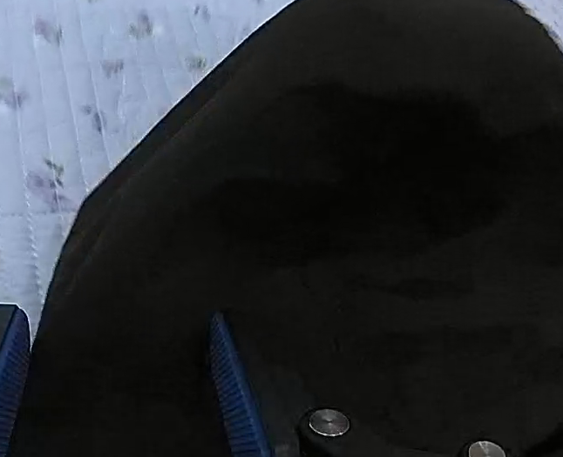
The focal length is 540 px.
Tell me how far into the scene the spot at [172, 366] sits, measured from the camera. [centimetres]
around 12 centimetres
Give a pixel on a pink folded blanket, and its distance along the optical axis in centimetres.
I can't spot any pink folded blanket.
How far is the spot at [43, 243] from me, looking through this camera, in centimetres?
around 15 centimetres
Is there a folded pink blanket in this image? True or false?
false
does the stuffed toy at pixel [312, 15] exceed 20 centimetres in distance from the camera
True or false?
I don't see a stuffed toy.
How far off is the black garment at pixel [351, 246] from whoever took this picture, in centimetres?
around 14 centimetres
